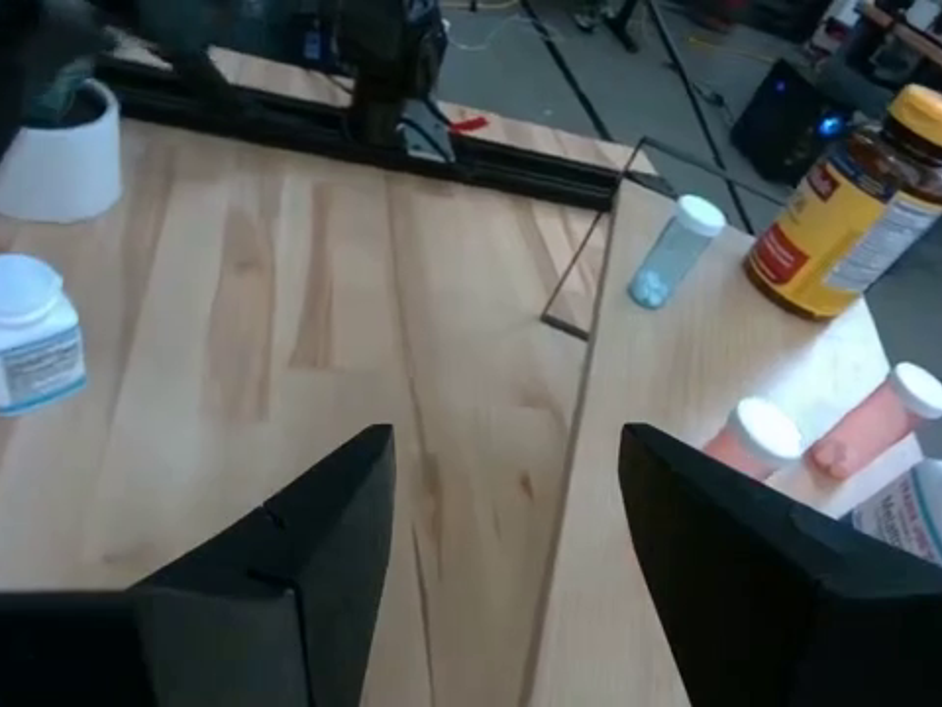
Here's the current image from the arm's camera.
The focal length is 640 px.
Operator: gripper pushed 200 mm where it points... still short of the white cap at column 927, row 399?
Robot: no
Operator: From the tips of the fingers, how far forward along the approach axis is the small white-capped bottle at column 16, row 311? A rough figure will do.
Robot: 209 mm
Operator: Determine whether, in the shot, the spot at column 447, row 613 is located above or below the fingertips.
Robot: below
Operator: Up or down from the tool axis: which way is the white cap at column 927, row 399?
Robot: down
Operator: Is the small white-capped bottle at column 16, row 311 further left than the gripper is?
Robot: yes
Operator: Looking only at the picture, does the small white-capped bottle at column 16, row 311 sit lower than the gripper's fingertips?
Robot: no
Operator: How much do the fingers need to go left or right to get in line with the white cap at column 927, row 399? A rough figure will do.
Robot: 197 mm right
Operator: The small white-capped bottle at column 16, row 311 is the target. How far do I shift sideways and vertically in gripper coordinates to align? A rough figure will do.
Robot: 235 mm left; 40 mm down
